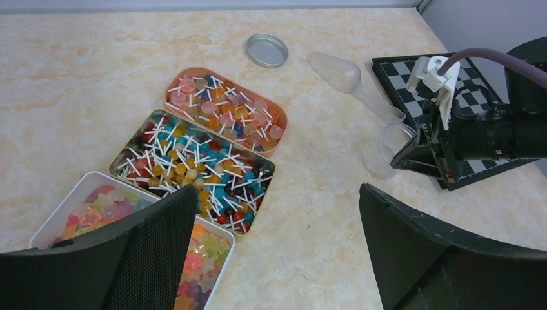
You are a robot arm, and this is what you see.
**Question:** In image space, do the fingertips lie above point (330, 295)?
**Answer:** yes

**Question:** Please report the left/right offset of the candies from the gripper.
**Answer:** 22 cm left

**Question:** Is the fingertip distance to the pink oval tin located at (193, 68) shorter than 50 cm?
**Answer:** yes

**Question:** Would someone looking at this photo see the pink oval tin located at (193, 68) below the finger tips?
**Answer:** no

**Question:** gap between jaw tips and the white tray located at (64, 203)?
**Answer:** 29 cm

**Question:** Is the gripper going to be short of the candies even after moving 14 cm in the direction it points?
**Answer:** no

